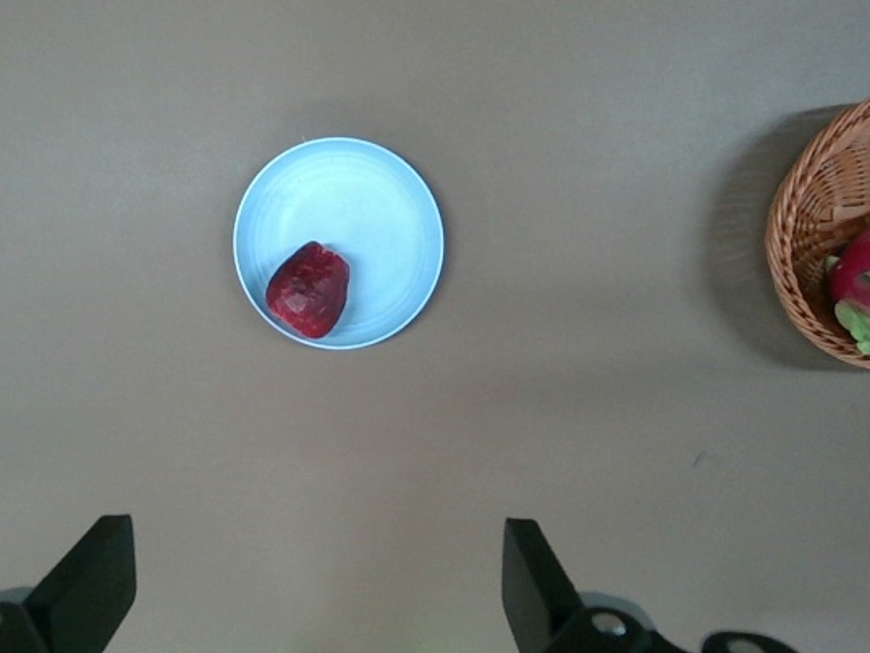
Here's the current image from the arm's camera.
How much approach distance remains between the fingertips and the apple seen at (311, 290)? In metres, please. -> 0.396 m more.
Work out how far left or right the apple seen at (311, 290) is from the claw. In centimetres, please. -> Approximately 3.1 cm left.
